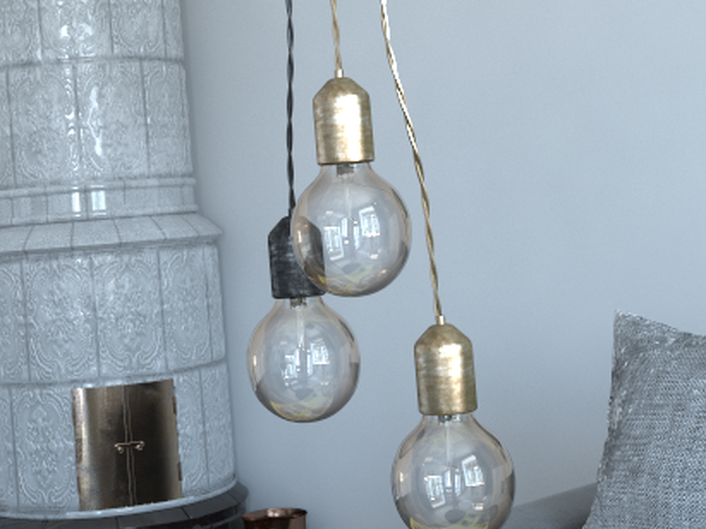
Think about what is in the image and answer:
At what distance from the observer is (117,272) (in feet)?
12.6

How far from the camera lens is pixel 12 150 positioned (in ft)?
12.8

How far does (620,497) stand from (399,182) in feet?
4.63

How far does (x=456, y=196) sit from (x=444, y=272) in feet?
0.62

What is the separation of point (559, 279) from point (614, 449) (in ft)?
2.97

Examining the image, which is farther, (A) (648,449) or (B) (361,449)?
(B) (361,449)

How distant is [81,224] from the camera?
385 cm

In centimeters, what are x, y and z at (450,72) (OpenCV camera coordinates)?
(23, -46, 363)

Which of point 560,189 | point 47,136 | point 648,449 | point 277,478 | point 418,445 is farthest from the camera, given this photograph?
point 277,478

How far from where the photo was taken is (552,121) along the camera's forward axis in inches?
135

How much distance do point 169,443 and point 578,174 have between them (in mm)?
1284

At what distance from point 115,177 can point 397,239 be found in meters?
3.06

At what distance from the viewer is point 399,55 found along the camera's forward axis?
12.3 ft

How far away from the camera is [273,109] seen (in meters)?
4.07

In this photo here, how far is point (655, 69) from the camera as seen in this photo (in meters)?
3.23

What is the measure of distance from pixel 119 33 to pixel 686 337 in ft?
6.07

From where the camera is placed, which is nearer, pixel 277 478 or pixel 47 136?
pixel 47 136

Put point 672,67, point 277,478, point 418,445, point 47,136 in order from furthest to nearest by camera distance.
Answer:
point 277,478, point 47,136, point 672,67, point 418,445

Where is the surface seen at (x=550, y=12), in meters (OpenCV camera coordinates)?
(0.44, -0.57, 3.41)

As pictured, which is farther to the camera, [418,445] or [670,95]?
[670,95]

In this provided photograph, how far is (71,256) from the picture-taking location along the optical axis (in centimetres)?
382

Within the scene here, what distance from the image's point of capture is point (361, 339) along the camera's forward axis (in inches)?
154

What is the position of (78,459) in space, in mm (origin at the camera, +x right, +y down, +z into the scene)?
(-699, 495, 3836)
